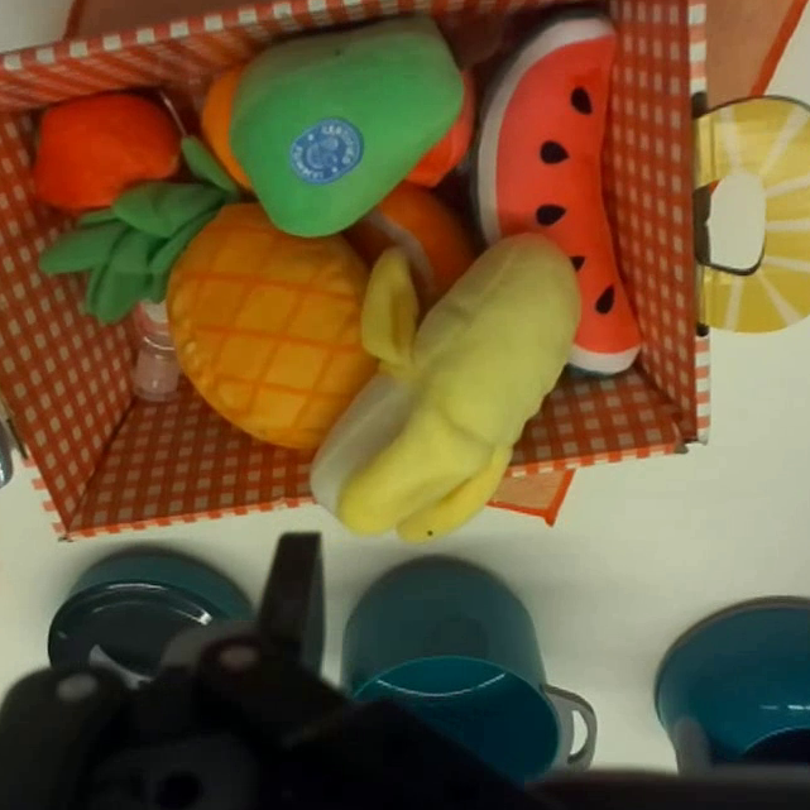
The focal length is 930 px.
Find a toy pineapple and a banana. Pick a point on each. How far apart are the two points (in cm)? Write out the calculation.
Toy pineapple: pixel (271, 329), depth: about 33.5 cm
Banana: pixel (484, 359), depth: about 31.3 cm
Gap in the image plane: about 7.6 cm
Depth gap = 33.5 - 31.3 = 2.2 cm
Straight-line distance = sqrt(gap in the image plane^2 + depth gap^2) = sqrt(7.6^2 + 2.2^2) = 7.9 cm
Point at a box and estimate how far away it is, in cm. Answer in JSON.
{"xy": [181, 506], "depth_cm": 37.2}
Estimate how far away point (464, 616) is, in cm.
45.9
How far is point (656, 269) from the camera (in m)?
0.345
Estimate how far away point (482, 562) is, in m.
0.510
